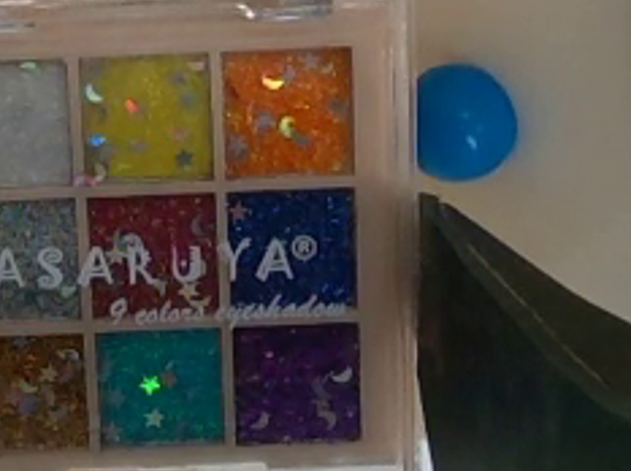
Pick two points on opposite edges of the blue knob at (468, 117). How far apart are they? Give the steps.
Real size ≈ 1.8 cm
Opposite edges: (468, 66), (468, 180)
Size in the image = 180 − 66 = 114 px
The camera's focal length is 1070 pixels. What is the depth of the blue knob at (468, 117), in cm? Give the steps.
Depth = focal length × real size ÷ size in the image = 1070 × 1.8 ÷ 114 = 16.9 cm
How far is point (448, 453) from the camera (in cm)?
12.5
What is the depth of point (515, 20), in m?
0.160
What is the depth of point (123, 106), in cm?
14.0
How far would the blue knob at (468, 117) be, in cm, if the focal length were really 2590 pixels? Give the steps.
Depth = focal length × real size ÷ size in the image = 2590 × 1.8 ÷ 114 = 40.9 cm
